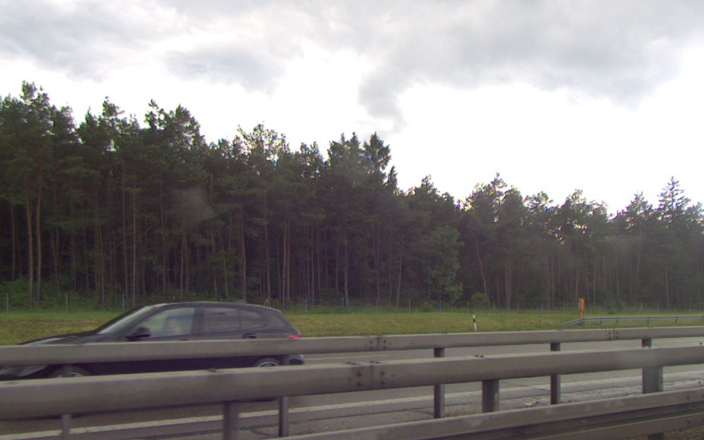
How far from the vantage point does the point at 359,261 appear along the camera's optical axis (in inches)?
2178

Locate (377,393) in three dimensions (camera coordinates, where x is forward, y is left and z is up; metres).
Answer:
(3.74, -0.16, -1.04)

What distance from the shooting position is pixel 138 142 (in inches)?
1706

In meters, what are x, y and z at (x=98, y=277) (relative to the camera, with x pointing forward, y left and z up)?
(45.62, 19.36, -4.18)

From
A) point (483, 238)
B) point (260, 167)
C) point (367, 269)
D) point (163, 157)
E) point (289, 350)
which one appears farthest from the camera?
point (483, 238)

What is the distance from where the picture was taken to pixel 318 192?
53.7m

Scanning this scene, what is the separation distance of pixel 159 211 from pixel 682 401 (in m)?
45.1

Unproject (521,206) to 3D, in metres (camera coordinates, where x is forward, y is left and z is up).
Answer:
(65.86, -18.07, 1.29)

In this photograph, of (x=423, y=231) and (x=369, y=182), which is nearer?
(x=369, y=182)

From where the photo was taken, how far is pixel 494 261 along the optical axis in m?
65.1

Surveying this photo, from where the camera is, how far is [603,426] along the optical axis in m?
4.46

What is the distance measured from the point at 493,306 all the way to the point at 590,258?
17289 millimetres

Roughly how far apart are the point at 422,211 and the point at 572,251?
78.1ft

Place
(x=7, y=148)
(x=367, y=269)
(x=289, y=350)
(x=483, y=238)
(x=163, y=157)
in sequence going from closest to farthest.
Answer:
(x=289, y=350) → (x=7, y=148) → (x=163, y=157) → (x=367, y=269) → (x=483, y=238)

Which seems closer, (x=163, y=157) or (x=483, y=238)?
(x=163, y=157)

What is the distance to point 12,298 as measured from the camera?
128 ft

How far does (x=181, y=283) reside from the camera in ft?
160

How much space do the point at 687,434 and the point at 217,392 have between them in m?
5.25

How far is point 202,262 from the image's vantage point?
158ft

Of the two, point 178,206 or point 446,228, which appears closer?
point 178,206

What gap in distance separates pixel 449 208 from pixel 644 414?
6635cm

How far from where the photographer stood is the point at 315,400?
3.53 m

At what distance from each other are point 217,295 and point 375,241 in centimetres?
1703
